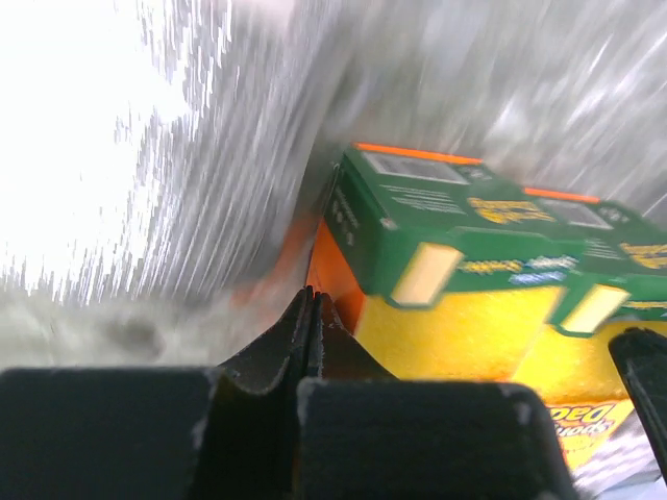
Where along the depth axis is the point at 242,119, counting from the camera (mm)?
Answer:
About 148mm from the camera.
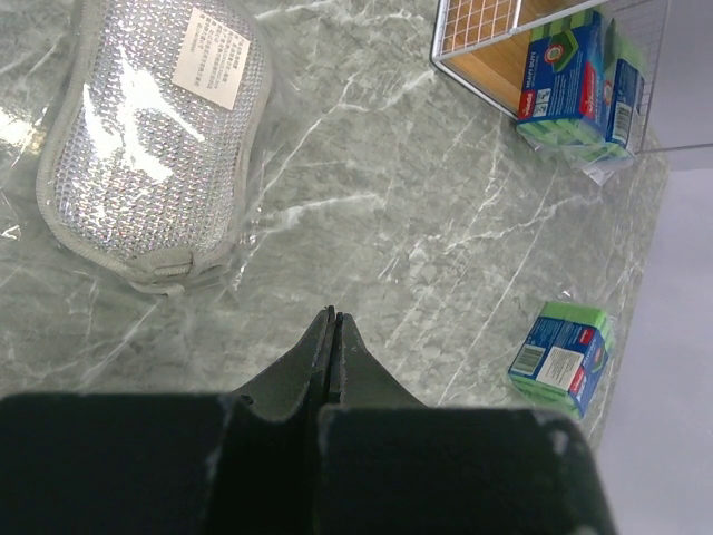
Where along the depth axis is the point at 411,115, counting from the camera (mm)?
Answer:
About 381mm from the camera.
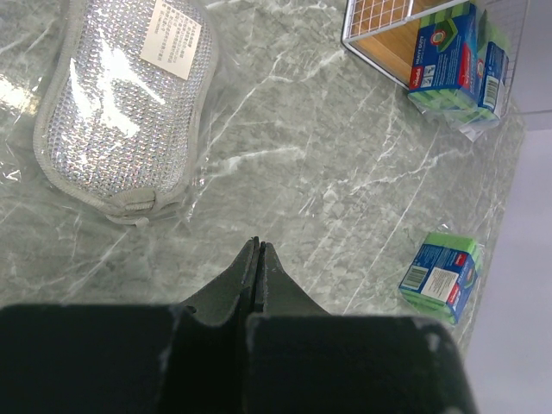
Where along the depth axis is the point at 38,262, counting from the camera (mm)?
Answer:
About 228mm from the camera.
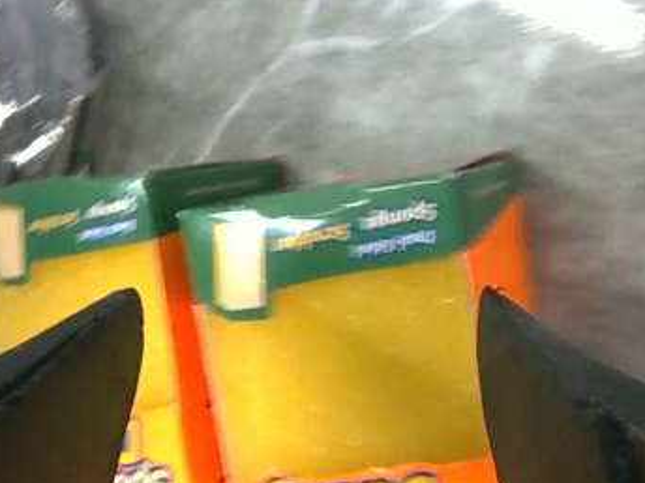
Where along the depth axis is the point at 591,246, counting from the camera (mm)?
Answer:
About 205mm from the camera.
